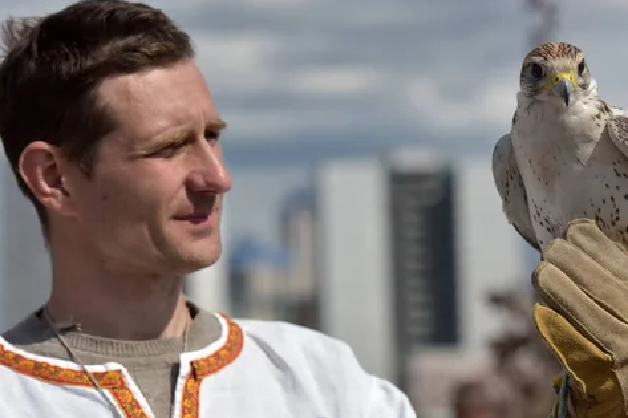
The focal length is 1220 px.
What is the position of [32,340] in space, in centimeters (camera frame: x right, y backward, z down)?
(-53, -232, 25)

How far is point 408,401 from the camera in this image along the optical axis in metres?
2.45

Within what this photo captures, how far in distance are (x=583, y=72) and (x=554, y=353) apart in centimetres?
70

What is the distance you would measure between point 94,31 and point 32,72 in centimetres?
14

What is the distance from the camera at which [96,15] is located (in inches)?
90.8

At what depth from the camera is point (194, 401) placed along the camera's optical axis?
2.26m

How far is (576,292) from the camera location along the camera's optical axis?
6.80 feet

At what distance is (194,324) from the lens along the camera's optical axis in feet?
7.90

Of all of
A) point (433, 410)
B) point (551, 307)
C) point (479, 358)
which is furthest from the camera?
point (479, 358)

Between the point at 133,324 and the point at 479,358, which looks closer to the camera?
the point at 133,324

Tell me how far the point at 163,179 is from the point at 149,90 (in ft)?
0.55

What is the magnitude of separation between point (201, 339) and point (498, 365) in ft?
20.1

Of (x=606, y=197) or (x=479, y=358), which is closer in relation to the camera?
(x=606, y=197)

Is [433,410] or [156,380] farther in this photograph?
[433,410]

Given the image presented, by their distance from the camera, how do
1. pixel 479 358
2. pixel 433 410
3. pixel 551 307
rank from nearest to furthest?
pixel 551 307 < pixel 433 410 < pixel 479 358

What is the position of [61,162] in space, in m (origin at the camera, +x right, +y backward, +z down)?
(-0.48, -2.31, -0.09)

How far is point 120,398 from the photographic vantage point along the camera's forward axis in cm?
222

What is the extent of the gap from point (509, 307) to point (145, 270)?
5.61 m

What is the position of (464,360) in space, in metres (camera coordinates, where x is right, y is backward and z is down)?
(8.48, -68.69, 8.56)

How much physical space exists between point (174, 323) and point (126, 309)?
11 centimetres

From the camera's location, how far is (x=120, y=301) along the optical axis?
230cm

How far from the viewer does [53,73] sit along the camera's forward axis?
2267 millimetres

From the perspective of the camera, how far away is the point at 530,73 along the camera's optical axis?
2445 millimetres
